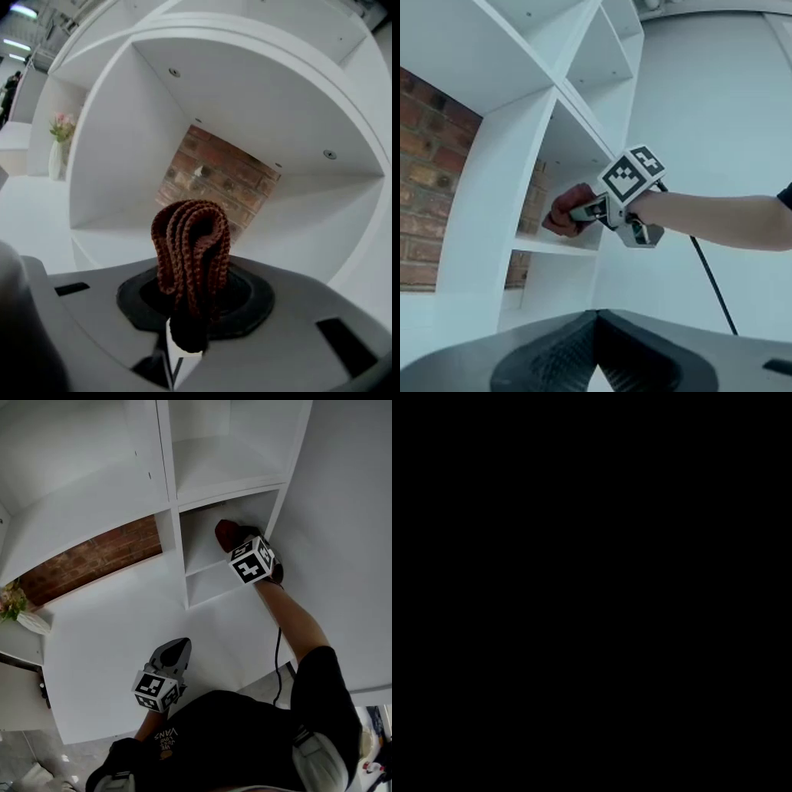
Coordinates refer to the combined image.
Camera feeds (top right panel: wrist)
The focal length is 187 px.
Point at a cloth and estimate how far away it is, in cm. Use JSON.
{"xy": [561, 210], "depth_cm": 39.2}
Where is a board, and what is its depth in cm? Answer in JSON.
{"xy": [554, 246], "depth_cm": 33.1}
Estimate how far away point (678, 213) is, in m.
0.26
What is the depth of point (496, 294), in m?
0.23
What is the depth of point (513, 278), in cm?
62.1
